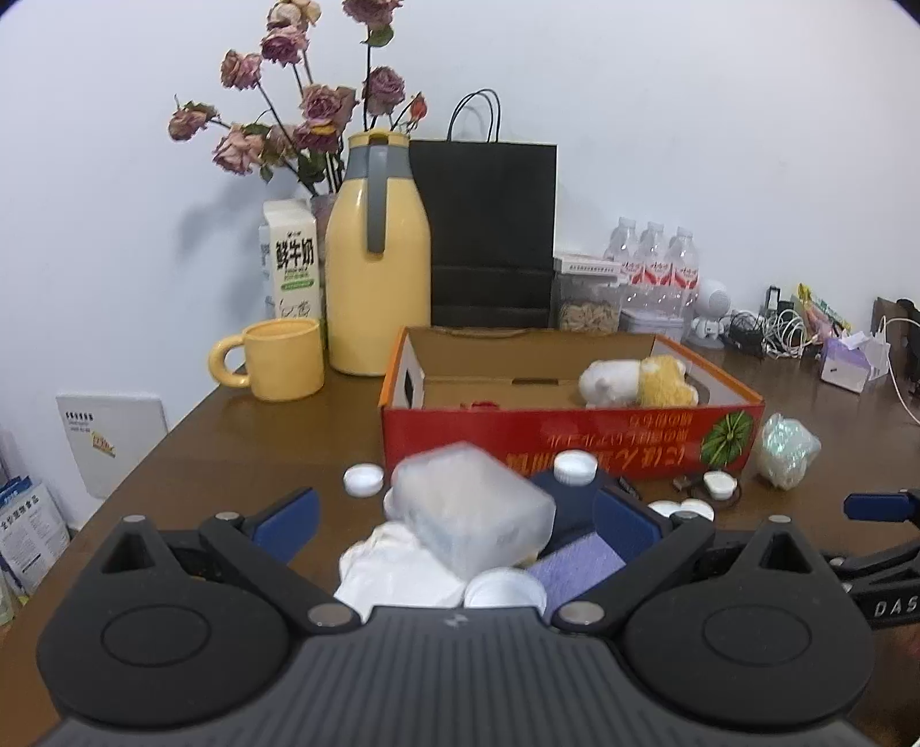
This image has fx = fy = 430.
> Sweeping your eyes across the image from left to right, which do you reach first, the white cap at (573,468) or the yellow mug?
the yellow mug
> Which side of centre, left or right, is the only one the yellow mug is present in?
left
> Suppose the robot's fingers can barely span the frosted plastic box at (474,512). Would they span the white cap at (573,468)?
yes
